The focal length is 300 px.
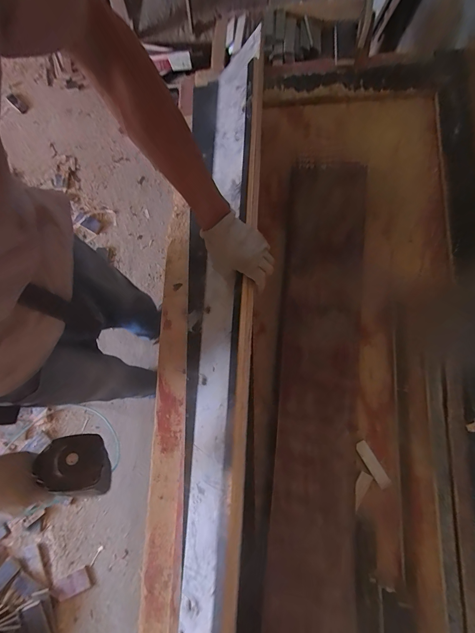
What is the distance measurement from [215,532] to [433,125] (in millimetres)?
1008

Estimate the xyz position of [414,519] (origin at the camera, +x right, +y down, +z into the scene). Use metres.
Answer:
(0.361, 0.426, 0.611)

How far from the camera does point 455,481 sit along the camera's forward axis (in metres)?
0.616

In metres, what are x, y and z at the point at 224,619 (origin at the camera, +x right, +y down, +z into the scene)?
(-0.022, 0.478, 0.427)

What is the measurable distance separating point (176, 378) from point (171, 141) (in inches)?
18.95

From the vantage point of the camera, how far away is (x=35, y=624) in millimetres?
1062

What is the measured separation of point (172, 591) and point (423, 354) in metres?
0.736

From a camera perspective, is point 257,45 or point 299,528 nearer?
point 299,528

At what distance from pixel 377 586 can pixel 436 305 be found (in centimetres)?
59.5

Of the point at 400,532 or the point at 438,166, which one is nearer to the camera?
the point at 400,532

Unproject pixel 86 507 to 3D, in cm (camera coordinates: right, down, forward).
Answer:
(-67.3, 85.4, 121.1)

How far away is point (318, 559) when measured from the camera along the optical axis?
534 mm

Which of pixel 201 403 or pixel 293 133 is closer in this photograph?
pixel 201 403

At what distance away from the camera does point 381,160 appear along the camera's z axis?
31.34 inches

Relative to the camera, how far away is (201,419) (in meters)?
0.599

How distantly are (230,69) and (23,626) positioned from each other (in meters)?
2.043

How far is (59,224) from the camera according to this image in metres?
0.439

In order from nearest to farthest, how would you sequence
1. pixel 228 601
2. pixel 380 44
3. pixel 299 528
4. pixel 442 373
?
1. pixel 228 601
2. pixel 299 528
3. pixel 442 373
4. pixel 380 44

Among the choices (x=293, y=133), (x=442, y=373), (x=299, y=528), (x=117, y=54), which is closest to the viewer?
(x=117, y=54)

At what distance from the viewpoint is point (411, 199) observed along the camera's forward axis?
2.584ft

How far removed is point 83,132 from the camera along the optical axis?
167.4cm

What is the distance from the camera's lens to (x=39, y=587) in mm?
1103

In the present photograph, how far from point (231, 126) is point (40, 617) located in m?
1.876
